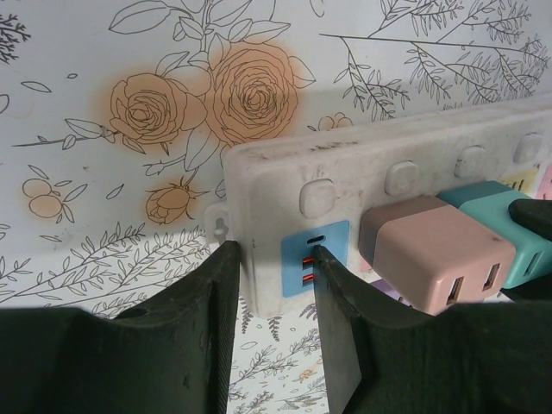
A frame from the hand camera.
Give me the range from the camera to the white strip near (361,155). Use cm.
13.4
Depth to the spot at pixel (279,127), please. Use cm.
14.9
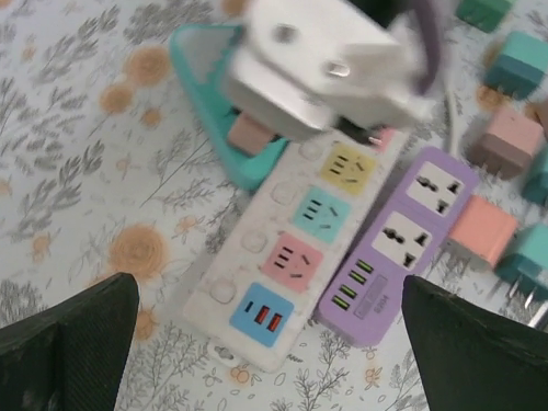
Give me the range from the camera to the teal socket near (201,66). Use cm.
34.0
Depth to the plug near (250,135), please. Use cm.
29.4
